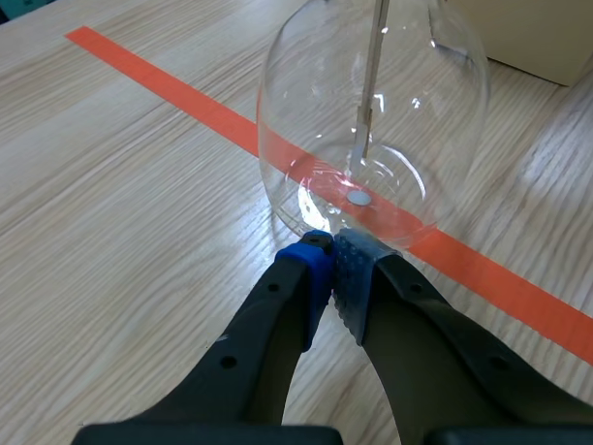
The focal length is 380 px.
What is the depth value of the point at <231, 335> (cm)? 8.8 cm
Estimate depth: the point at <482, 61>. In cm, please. 26.0 cm
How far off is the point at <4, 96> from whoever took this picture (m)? 0.267 m
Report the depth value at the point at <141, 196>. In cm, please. 20.8 cm
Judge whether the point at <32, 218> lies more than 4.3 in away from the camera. yes
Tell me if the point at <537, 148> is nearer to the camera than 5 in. no
